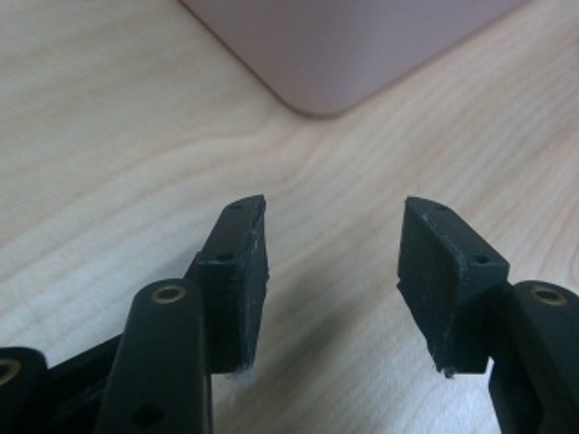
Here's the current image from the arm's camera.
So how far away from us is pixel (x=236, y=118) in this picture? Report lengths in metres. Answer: 0.155 metres
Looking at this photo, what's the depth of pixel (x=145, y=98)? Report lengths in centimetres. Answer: 15.6 centimetres
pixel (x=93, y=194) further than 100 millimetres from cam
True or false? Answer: true
